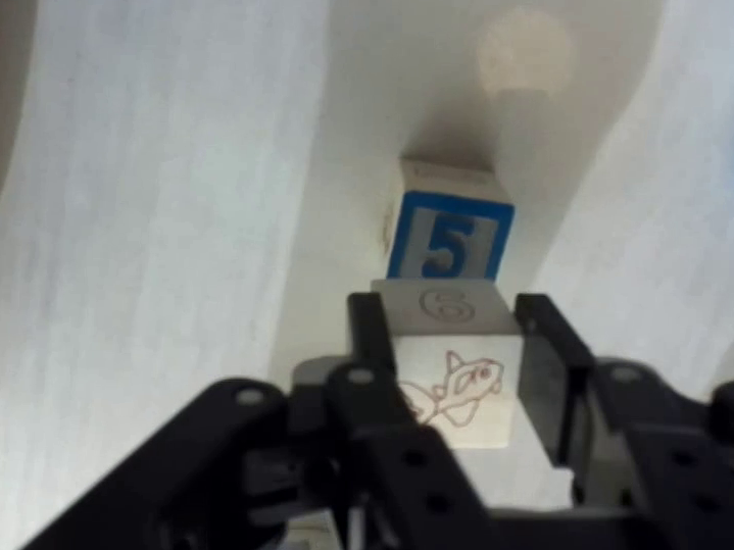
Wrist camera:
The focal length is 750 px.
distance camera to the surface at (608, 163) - 22.0 cm
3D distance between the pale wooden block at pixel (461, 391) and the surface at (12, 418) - 16.9 cm
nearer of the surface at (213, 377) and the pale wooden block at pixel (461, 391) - the pale wooden block at pixel (461, 391)
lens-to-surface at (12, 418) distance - 25.2 cm
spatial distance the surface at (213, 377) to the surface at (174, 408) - 1.9 cm
